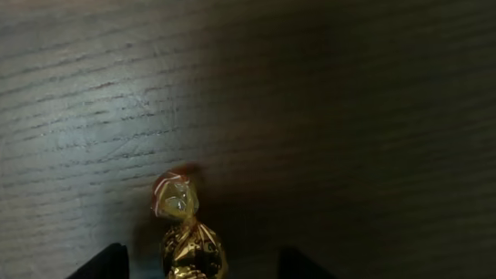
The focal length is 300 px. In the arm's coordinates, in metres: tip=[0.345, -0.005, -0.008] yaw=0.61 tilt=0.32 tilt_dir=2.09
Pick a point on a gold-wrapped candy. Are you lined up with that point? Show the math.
Gold-wrapped candy: at (195, 265)
Spot straight below the gripper: (207, 245)
Offset right in the picture ≈ -0.004 m
Offset up in the picture ≈ -0.002 m
Picture right, in the arm's axes = (cos(yaw), sin(yaw)) = (cos(0.61), sin(0.61)) = (0.820, 0.573)
Picture up, in the arm's axes = (-sin(yaw), cos(yaw)) = (-0.573, 0.820)
Move = offset right × picture right + offset up × picture up = -0.004 × (0.820, 0.573) + (-0.002) × (-0.573, 0.820) = (-0.002, -0.004) m
Target = tip + move = (0.345, -0.005) + (-0.002, -0.004) = (0.343, -0.009) m
Length of the move = √((-0.002)² + (-0.004)²) = 0.004 m
Lined up (within 0.02 m)? 0.004 < 0.02, so yes
